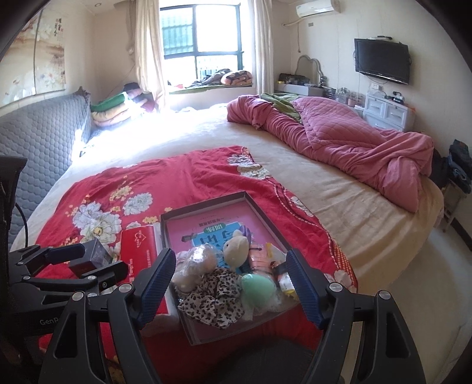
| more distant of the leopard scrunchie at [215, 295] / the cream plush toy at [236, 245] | cream plush toy |
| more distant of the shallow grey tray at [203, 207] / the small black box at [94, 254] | shallow grey tray |
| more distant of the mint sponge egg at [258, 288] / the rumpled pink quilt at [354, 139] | rumpled pink quilt |
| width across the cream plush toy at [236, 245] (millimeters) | 43 |
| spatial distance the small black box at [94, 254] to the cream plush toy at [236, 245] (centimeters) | 29.6 |
